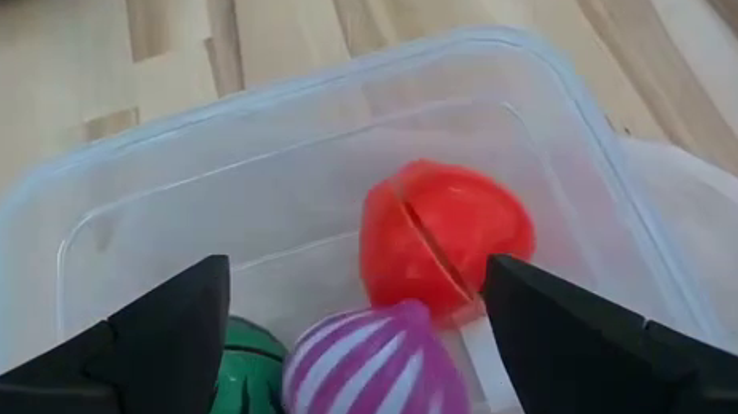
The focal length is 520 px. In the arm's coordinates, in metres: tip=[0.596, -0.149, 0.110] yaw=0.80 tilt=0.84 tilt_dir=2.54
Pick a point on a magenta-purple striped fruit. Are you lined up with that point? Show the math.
Magenta-purple striped fruit: pixel (375, 398)
Spot straight below the gripper: (382, 321)
Gap right in the picture ≈ -0.003 m
Gap up in the picture ≈ -0.021 m
Picture right, in the arm's axes = (cos(yaw), sin(yaw)) = (cos(0.80), sin(0.80)) = (0.697, 0.717)
Picture up, in the arm's axes = (-sin(yaw), cos(yaw)) = (-0.717, 0.697)
Move = gap right * picture right + gap up * picture up = -0.003 * (0.697, 0.717) + (-0.021) * (-0.717, 0.697) = (0.013, -0.017) m
Goal = tip + move = (0.596, -0.149) + (0.013, -0.017) = (0.609, -0.166) m
Length of the move = sqrt(0.013^2 + (-0.017)^2) = 0.021 m
Lined up (within 0.02 m)? 0.021 >= 0.02, so no
